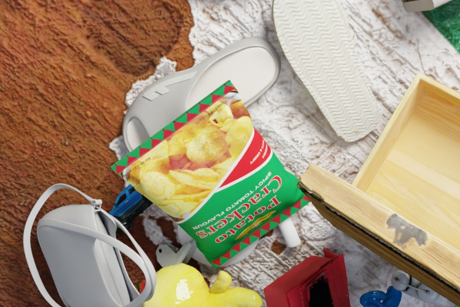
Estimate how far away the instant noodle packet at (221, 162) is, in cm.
81.7
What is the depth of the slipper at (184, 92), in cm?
81.6
